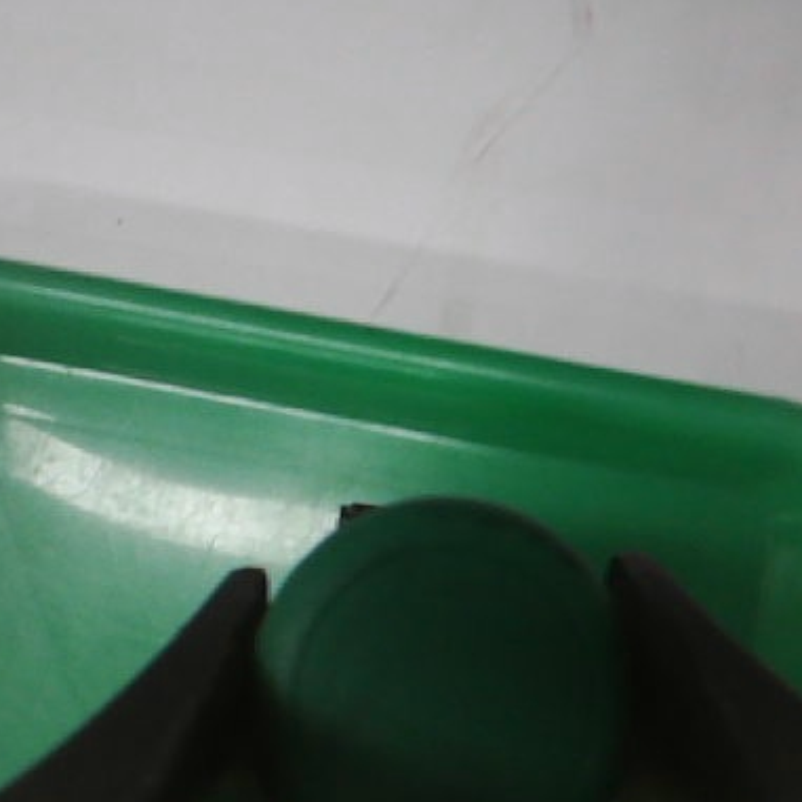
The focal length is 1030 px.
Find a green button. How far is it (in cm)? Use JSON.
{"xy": [440, 657], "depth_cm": 9.6}
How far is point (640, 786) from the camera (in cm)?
10.0
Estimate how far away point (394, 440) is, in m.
0.251
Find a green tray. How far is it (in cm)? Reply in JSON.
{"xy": [744, 489], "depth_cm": 23.9}
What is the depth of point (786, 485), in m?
0.230
